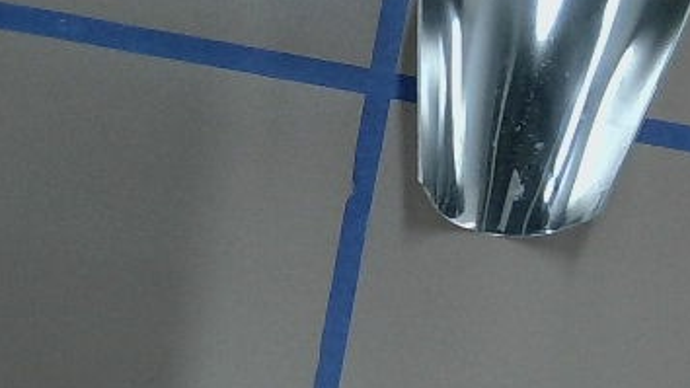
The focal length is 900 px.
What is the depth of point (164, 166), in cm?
34.5
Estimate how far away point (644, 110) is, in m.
0.322
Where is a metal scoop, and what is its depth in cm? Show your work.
Pixel: (562, 20)
Opposite edges: (418, 36), (679, 36)
Size in pixels = 679 − 418 = 261 px
Actual size ≈ 9.0 cm
Depth = focal length × actual size / size in pixels = 900 × 9.0 / 261 = 31.0 cm
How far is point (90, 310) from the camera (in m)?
0.346
